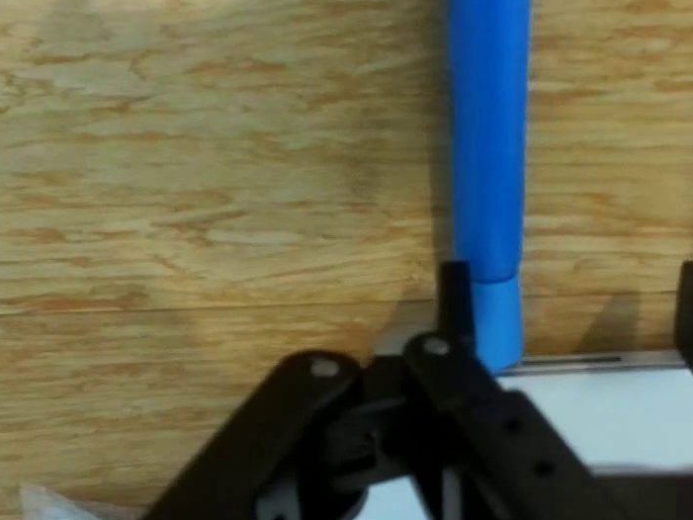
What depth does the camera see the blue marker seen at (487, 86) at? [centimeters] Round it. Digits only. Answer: 15
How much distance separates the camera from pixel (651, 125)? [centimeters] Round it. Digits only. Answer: 16
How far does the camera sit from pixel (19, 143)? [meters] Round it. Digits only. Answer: 0.18
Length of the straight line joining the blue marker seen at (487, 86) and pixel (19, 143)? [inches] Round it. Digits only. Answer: 4
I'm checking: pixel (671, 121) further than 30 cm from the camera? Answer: no
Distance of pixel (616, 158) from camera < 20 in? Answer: yes
